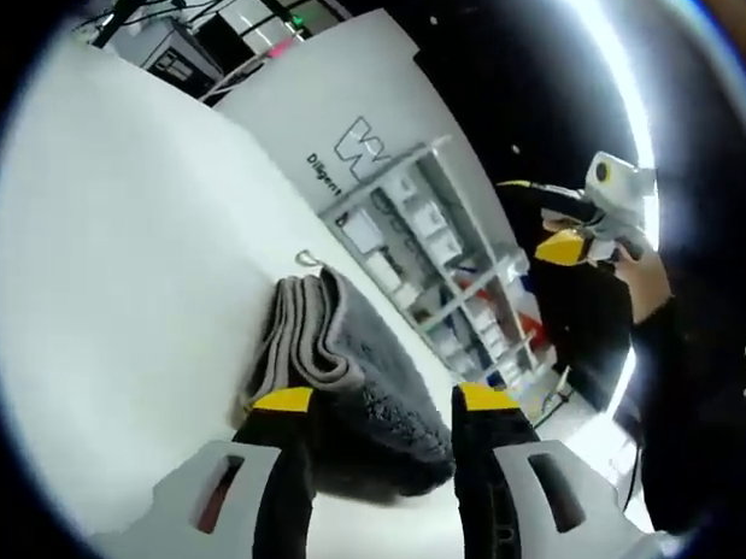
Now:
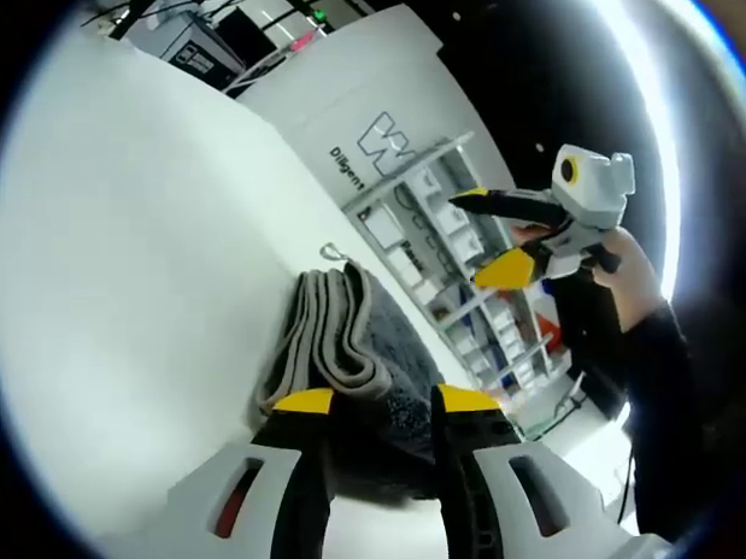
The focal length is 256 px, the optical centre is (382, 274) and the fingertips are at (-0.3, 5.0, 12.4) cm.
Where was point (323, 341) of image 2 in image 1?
[301, 343]
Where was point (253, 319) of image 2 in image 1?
[233, 325]
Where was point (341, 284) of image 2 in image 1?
[317, 289]
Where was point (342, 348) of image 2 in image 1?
[317, 349]
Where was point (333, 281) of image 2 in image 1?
[309, 286]
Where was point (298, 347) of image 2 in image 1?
[277, 349]
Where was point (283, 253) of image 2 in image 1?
[262, 261]
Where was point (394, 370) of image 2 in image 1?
[368, 367]
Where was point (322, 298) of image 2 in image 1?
[299, 303]
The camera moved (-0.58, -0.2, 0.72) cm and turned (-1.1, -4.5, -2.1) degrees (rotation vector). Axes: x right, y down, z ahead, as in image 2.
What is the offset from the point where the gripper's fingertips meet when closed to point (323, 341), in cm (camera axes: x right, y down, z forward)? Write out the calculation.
Same point in image 1: (301, 343)
Lens distortion: small
With the camera's turn undone = (301, 343) rotated by (1.1, 4.5, 2.1) degrees = (321, 334)
Disparity in y = 334 - 341 = -7 px, too small to triangulate
Estimated depth ≈ 14.3 cm
Right of the camera ≈ -3.5 cm
Down from the camera ≈ 3.9 cm
From the fingertips = (right, down, depth) - fingertips = (-3.5, 3.9, 14.3) - (-0.3, 5.0, 12.4) = (-3.2, -1.1, 1.9) cm
Would the fingertips close on that exact spot? no
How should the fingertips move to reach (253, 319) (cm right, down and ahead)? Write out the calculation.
Same point in image 1: (233, 325)
Lens distortion: too large to triangulate
Estimated depth ≈ 15.0 cm
Right of the camera ≈ -8.4 cm
Down from the camera ≈ 3.0 cm
From the fingertips = (right, down, depth) - fingertips = (-8.4, 3.0, 15.0) - (-0.3, 5.0, 12.4) = (-8.1, -2.0, 2.6) cm
Would the fingertips close on that exact spot? no
